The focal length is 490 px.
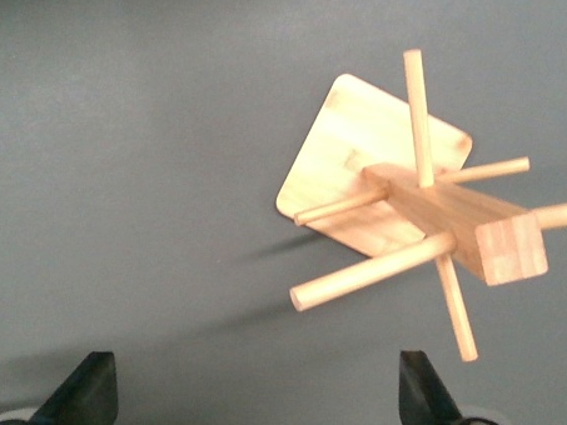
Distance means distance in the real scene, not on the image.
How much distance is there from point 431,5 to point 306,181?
0.224 m

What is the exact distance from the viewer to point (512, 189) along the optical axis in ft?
1.710

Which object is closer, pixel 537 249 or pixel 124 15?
pixel 537 249

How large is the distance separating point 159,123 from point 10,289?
0.258 m

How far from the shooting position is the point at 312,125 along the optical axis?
0.506 metres

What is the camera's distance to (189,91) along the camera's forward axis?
0.512 metres

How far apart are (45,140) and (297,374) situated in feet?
1.257

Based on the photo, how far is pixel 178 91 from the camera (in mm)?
512

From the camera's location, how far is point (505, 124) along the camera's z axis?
20.09 inches

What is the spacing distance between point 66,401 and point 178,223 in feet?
1.375

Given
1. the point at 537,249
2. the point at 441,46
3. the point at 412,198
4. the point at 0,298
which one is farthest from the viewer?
the point at 0,298

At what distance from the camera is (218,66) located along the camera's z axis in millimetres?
507

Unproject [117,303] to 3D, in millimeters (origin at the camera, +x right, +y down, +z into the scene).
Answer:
(-189, 103, 550)

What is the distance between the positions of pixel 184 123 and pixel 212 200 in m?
0.089

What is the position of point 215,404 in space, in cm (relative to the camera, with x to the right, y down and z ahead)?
(-7.9, 22.3, 56.6)

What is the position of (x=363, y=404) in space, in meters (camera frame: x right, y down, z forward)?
(0.092, 0.221, 0.563)

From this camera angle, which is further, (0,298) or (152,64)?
(0,298)

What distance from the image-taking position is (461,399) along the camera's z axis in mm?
559

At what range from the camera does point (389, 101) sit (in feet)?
1.631

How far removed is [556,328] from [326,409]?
0.275 metres

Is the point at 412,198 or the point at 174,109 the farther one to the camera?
the point at 174,109

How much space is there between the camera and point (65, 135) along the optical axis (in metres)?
0.522

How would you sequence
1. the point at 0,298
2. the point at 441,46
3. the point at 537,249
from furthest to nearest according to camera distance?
the point at 0,298 → the point at 441,46 → the point at 537,249
